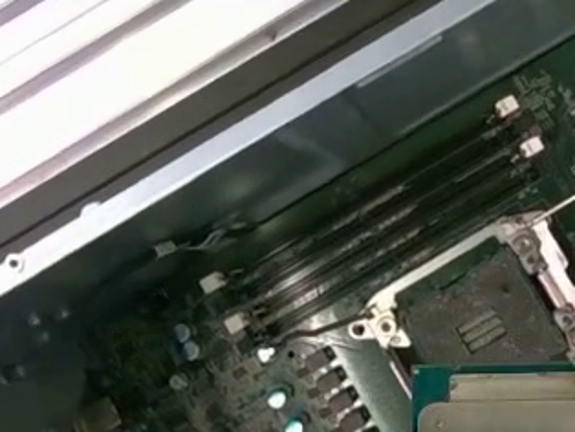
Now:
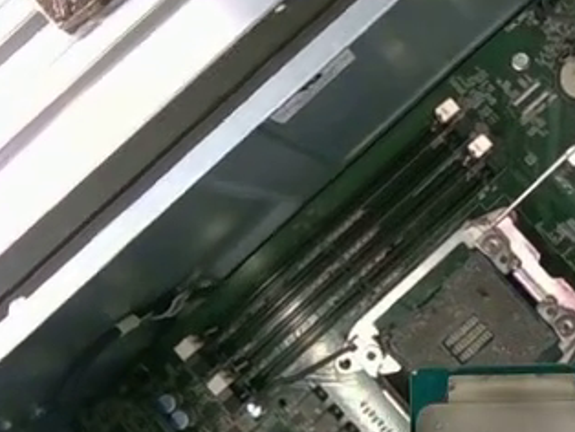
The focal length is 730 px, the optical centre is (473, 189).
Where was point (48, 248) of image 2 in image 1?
[130, 161]
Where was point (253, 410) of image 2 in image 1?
[262, 356]
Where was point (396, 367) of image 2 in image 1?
[407, 342]
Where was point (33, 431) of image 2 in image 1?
[55, 331]
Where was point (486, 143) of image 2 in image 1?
[538, 145]
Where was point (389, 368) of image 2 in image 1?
[400, 342]
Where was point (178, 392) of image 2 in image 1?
[193, 324]
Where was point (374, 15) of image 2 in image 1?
[479, 4]
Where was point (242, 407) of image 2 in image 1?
[253, 350]
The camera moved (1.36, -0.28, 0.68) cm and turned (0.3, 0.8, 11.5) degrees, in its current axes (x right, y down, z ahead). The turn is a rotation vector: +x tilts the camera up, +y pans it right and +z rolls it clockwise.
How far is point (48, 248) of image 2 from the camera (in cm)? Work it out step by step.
Match in image 1: (130, 161)
Lens distortion: small
With the camera's turn undone = (130, 161) rotated by (-0.3, -0.8, -11.5) degrees = (119, 235)
Parallax in x = 119 - 48 = 71 px
Pixels from centre = 119 - 473 = -354 px
Depth = (focal length * move right - pixels from centre * move ahead) / parallax = (730 * 1.36 - (-354) * 0.68) / 71 = (992.8 - (-240.72)) / 71 = 1233.52 / 71 = 17.4 cm
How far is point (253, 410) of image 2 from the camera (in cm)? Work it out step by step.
Match in image 1: (262, 356)
Lens distortion: small
With the camera's turn undone = (262, 356) rotated by (-0.3, -0.8, -11.5) degrees = (289, 401)
Parallax in x = 289 - 253 = 36 px
Pixels from centre = 289 - 473 = -184 px
Depth = (focal length * move right - pixels from centre * move ahead) / parallax = (730 * 1.36 - (-184) * 0.68) / 36 = (992.8 - (-125.12)) / 36 = 1117.92 / 36 = 31.1 cm
